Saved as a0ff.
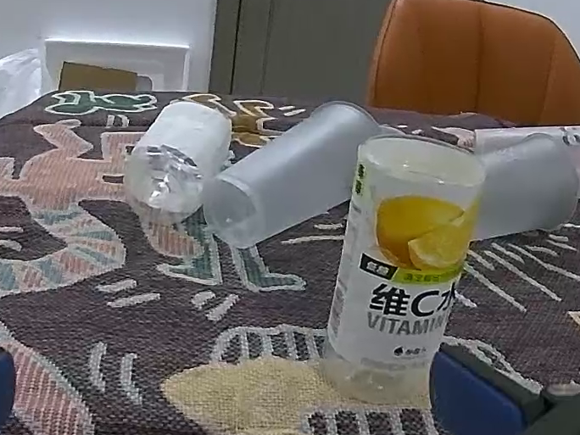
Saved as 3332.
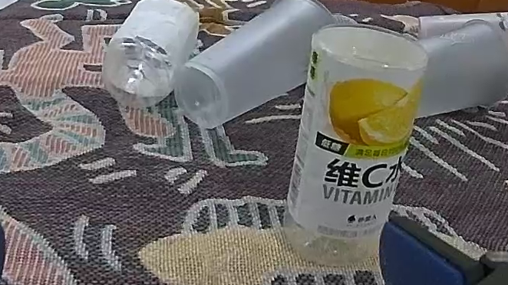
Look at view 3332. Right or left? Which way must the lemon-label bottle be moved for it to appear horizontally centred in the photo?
Left.

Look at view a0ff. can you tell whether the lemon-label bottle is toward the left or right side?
Right.

